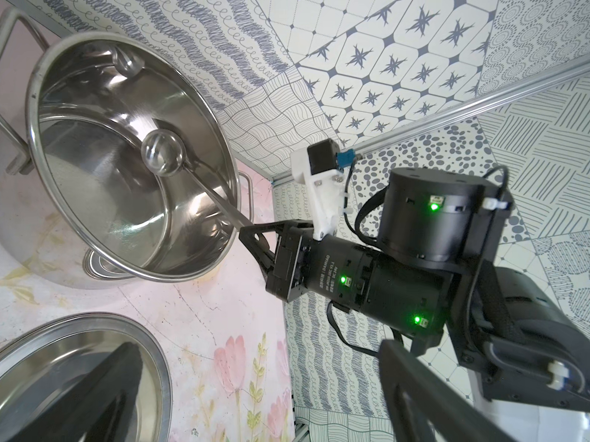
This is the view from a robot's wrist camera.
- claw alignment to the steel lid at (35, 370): left: 243mm / down: 177mm
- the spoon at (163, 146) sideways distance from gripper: left: 163mm
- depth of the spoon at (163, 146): 430mm
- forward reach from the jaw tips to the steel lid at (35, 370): 108mm
